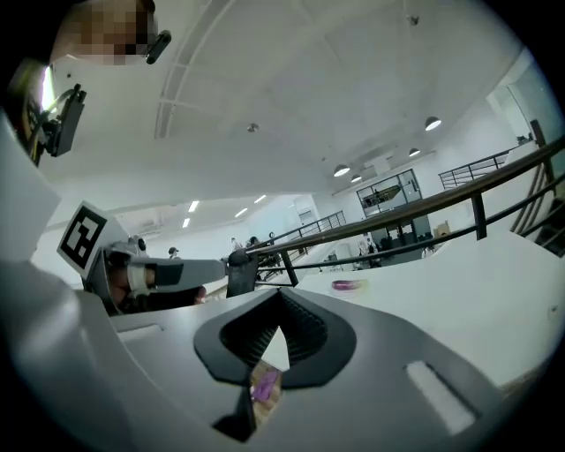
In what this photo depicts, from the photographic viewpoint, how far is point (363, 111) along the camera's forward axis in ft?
8.806

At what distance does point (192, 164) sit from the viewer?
2192 mm

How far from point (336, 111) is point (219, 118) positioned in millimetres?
2775

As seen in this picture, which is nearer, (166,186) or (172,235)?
(166,186)

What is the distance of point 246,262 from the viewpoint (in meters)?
1.418

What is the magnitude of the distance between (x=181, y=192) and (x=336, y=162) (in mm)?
5360

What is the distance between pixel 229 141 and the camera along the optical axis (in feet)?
8.581

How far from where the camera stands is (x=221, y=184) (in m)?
2.589

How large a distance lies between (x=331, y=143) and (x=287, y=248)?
13.668ft

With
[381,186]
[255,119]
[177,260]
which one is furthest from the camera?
[381,186]

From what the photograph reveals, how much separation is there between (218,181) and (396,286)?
301.7 cm

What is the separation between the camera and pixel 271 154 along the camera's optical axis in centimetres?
351.2

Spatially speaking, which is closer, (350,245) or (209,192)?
(209,192)

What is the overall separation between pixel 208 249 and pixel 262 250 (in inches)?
207.33

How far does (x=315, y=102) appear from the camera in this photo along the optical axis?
2.313m

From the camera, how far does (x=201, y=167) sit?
7.613ft

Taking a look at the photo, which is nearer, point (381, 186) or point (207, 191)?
point (207, 191)

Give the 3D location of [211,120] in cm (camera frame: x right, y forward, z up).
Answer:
(-133.1, 196.1, 194.7)

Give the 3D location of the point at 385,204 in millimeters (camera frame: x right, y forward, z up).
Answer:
(5053, 5560, 959)

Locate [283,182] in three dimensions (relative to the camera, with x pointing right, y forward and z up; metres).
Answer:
(0.047, 3.920, 1.257)

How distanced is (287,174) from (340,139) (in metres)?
2.112

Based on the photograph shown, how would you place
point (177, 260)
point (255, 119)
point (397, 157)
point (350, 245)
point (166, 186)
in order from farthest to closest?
point (350, 245) → point (397, 157) → point (255, 119) → point (166, 186) → point (177, 260)

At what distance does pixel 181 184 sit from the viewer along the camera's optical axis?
6.689 feet
